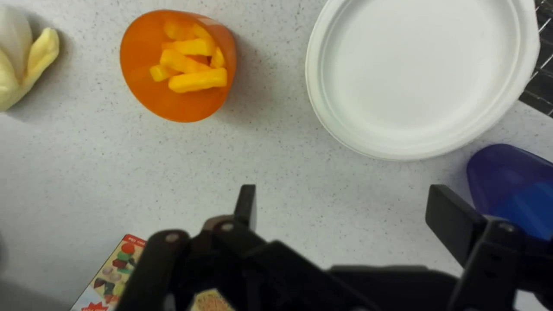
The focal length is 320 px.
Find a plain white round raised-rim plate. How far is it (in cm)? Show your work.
Position in the image: (419, 73)
Endpoints: (306, 80), (529, 80)
Apparent size = 529 − 306 = 223 px
Real size ≈ 18.5 cm
Distance from the camera = focal length × real size / apparent size = 320 × 18.5 / 223 = 26.5 cm
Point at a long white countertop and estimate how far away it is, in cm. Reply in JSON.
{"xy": [281, 160], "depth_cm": 33.8}
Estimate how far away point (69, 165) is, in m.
0.373
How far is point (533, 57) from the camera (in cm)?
25.2
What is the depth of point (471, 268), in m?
0.086
